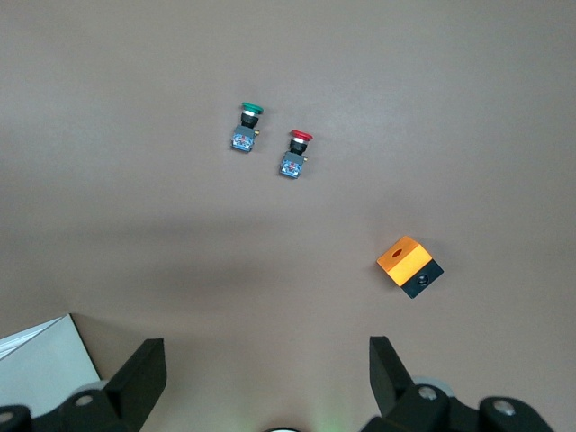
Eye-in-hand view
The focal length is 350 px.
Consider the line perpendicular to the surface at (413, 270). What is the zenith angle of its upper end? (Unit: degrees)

1°

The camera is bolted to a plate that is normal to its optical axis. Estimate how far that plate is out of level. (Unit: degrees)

9°

